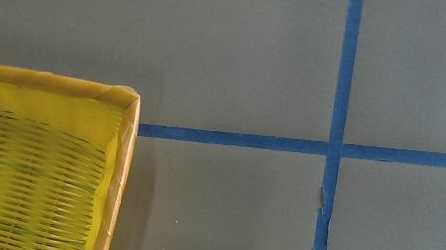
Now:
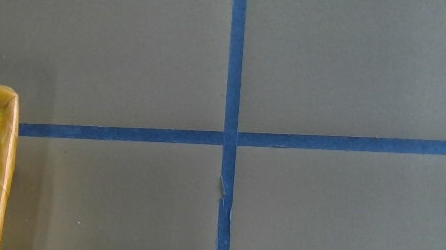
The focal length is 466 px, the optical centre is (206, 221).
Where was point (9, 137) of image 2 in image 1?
[129, 136]
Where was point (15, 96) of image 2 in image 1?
[138, 97]
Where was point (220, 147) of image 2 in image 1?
[324, 157]
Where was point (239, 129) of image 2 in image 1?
[345, 141]
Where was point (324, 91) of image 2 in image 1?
[435, 107]
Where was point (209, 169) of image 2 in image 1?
[310, 178]
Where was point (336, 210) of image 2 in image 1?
[439, 228]
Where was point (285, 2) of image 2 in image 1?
[400, 17]
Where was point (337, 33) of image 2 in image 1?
out of view
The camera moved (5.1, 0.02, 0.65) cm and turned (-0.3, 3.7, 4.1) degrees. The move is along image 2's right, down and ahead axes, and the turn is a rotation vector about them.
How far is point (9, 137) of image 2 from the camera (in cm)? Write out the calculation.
Match in image 1: (129, 136)
Lens distortion: small
Corrected for the turn = (129, 136) rotated by (0.3, -3.7, -4.1) degrees = (92, 139)
Parallax in x = 92 − 9 = 83 px
Pixels from centre = 92 − 206 = -114 px
Depth = (focal length × move right − pixels from centre × move ahead) / parallax = (466 × 5.1 − (-114) × 0.65) / 83 = (2376.6 − (-74.1)) / 83 = 2450.7 / 83 = 29.5 cm
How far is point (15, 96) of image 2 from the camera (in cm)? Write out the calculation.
Match in image 1: (138, 97)
Lens distortion: small
Corrected for the turn = (138, 97) rotated by (0.3, -3.7, -4.1) degrees = (98, 99)
Parallax in x = 98 − 15 = 83 px
Pixels from centre = 98 − 206 = -108 px
Depth = (focal length × move right − pixels from centre × move ahead) / parallax = (466 × 5.1 − (-108) × 0.65) / 83 = (2376.6 − (-70.2)) / 83 = 2446.8 / 83 = 29.5 cm
